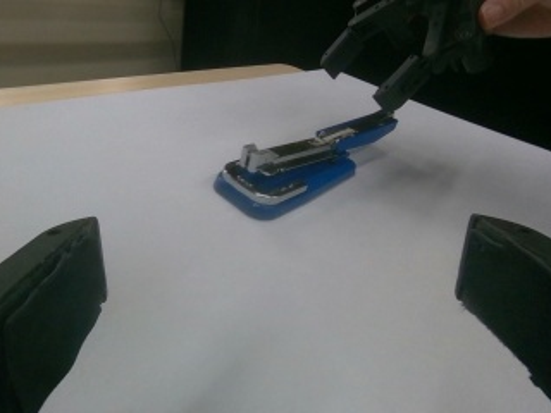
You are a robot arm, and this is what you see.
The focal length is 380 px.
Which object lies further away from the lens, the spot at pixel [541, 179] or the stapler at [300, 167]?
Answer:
The spot at pixel [541, 179]
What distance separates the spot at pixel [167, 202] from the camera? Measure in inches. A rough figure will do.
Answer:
10 in
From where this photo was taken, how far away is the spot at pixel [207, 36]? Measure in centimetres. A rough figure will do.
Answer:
148 cm
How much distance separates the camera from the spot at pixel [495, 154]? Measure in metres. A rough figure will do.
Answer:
0.47 m
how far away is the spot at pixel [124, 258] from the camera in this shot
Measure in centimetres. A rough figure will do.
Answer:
20 cm
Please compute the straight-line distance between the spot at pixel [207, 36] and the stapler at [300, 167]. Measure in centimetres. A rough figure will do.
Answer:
139 cm
